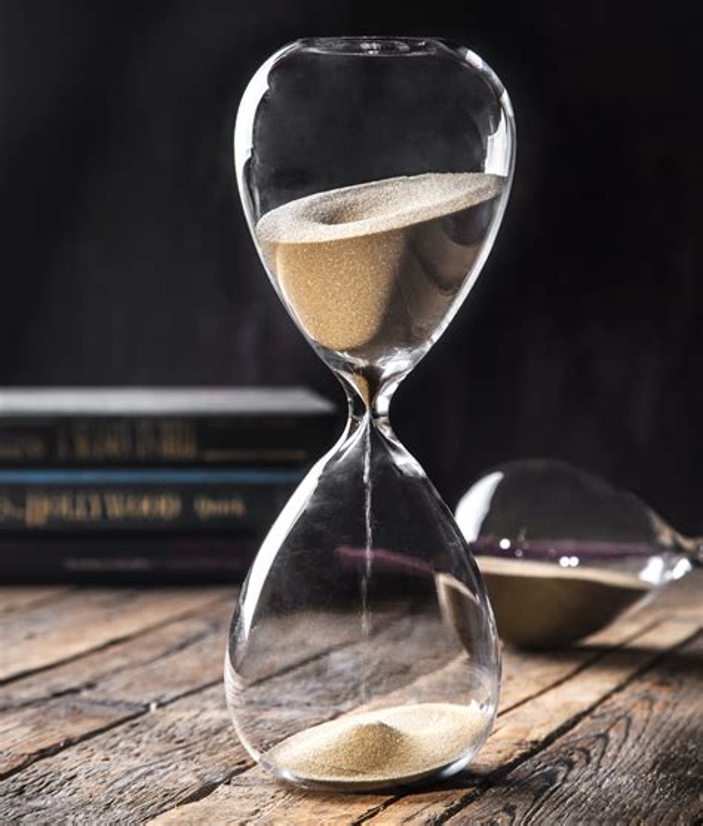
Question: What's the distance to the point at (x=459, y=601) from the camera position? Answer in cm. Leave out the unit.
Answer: 67.7

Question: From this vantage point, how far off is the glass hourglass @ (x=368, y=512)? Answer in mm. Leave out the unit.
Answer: 673

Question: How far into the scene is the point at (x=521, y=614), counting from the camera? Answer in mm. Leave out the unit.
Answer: 860

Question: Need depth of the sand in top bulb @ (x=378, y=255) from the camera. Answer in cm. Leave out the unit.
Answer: 63.8

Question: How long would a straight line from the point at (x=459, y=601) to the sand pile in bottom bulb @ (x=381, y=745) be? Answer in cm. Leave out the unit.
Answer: 4.9

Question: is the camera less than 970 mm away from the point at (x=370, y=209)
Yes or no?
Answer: yes

